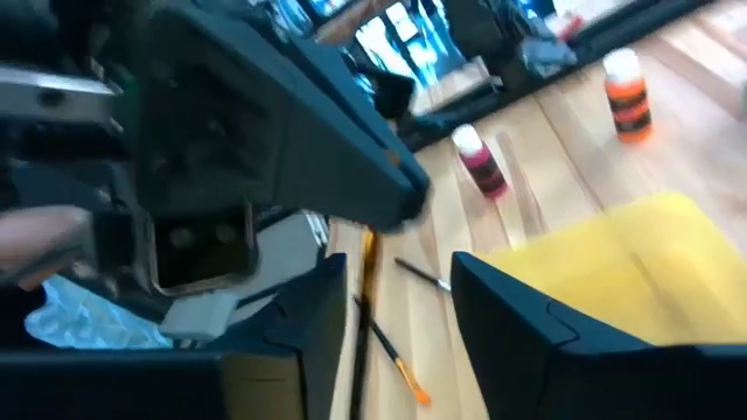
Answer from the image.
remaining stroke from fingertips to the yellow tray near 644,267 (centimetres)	19.7
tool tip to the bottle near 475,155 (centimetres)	35.0
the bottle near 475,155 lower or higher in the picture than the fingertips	higher
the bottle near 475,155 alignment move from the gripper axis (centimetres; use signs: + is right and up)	10.8, -4.2
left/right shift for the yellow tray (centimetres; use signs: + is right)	23.1
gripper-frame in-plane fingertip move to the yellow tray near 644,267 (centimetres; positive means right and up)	23.1, -11.1
